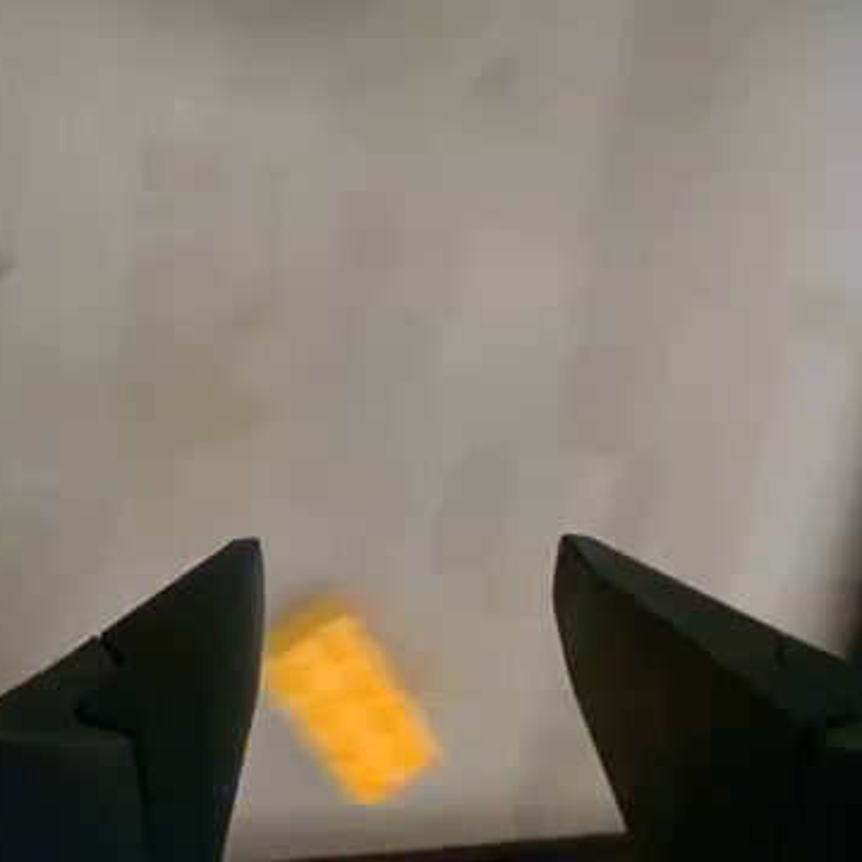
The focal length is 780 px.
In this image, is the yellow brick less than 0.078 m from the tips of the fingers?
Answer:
Nope.
